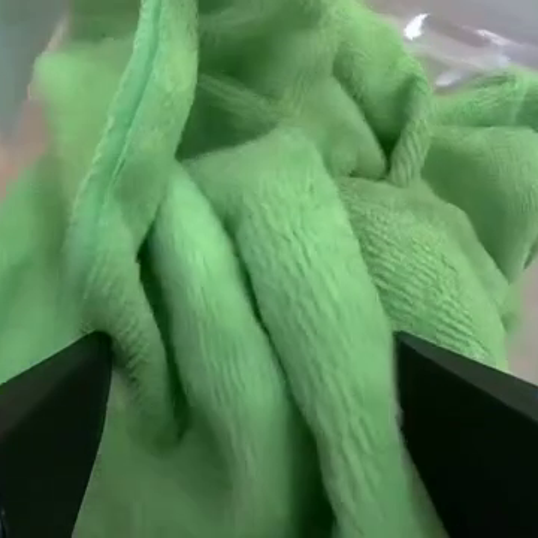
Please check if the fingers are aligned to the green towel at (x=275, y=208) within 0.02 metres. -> nope
